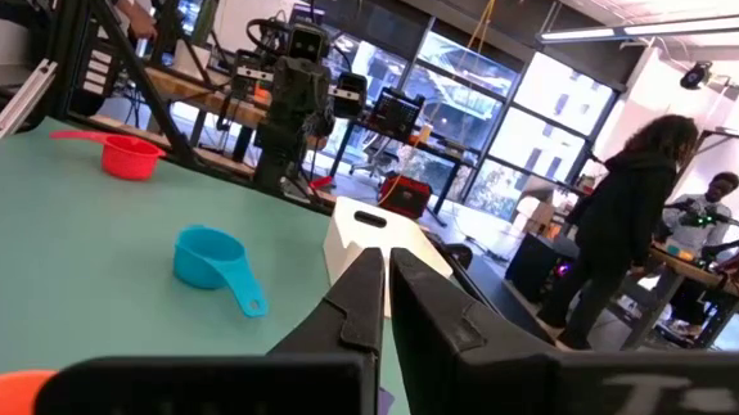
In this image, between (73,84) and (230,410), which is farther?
(73,84)

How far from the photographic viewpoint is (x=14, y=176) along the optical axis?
499 millimetres

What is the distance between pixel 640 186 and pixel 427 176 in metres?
2.411

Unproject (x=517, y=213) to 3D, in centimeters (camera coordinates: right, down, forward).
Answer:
(171.9, 7.3, 499.5)

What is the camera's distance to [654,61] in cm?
471.0

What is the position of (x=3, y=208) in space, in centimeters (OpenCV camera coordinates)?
(-39.1, 0.1, 43.2)

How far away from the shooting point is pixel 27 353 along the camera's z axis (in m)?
0.280

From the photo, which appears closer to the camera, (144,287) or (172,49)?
(144,287)

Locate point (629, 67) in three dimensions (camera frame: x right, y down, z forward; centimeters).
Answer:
(301.1, -162.7, 495.5)

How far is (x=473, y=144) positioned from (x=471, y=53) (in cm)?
102.5

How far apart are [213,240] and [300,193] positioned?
356 millimetres

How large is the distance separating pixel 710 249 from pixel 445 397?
3960 millimetres

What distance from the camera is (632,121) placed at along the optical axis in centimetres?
484.0

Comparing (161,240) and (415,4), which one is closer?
(161,240)

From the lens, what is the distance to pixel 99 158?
0.650 metres

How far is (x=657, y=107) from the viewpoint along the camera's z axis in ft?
15.579

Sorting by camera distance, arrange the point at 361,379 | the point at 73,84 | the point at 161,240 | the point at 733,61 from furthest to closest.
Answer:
the point at 733,61
the point at 73,84
the point at 161,240
the point at 361,379

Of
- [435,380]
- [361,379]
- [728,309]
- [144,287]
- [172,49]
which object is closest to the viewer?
[361,379]

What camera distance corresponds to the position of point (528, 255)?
3674 millimetres

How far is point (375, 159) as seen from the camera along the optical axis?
4.589 meters

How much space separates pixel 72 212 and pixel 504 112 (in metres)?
4.933

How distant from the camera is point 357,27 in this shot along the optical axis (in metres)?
4.564

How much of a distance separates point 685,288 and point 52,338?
3920 mm
